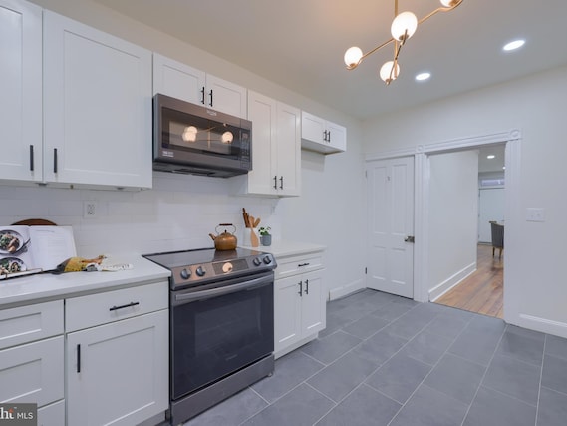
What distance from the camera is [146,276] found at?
1484 mm

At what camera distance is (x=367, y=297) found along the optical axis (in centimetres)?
383

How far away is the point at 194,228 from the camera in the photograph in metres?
2.39

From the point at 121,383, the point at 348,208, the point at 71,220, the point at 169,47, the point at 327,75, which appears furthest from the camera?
the point at 348,208

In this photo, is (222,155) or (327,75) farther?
(327,75)

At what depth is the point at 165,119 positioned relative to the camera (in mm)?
1792

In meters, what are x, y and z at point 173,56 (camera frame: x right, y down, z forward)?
(-0.93, -1.33, 2.28)

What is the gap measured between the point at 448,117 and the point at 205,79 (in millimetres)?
3002

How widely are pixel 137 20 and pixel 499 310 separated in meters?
4.93

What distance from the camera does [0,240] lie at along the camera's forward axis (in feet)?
4.61

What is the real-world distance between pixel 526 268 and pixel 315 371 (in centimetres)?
256

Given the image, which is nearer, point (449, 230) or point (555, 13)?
point (555, 13)

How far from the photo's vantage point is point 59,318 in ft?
4.12

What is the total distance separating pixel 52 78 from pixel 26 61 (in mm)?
114

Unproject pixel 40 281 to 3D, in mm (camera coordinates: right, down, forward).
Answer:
(-1195, 338, 1328)

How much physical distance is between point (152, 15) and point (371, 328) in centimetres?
345

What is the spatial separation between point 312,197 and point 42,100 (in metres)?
2.66

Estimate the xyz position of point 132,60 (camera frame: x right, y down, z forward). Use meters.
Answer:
(-0.98, -0.99, 1.74)

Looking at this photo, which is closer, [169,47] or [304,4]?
[304,4]

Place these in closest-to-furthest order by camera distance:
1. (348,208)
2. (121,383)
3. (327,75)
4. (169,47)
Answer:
1. (121,383)
2. (169,47)
3. (327,75)
4. (348,208)

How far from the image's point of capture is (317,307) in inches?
100

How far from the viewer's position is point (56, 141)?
1491mm

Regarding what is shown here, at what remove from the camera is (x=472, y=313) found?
328 centimetres
